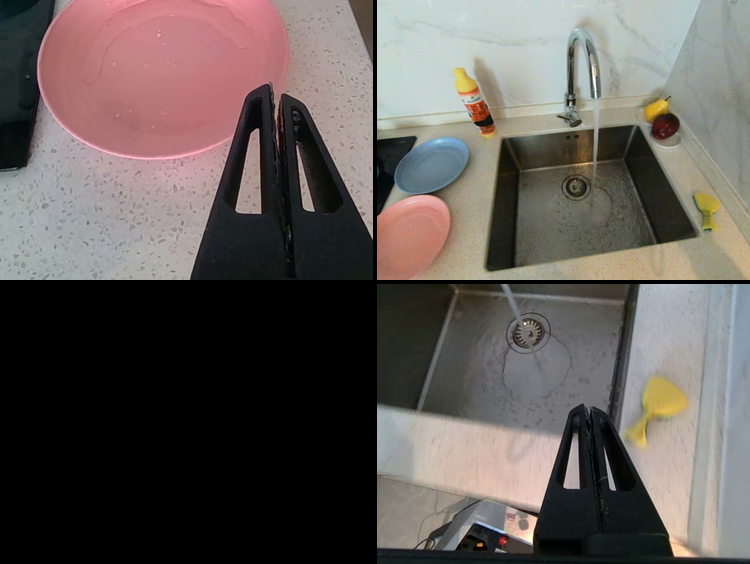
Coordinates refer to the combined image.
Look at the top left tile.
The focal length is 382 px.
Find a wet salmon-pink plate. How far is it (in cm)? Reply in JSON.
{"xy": [164, 58], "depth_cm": 33.2}
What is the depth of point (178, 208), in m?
0.266
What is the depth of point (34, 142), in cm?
29.0
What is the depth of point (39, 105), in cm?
30.6
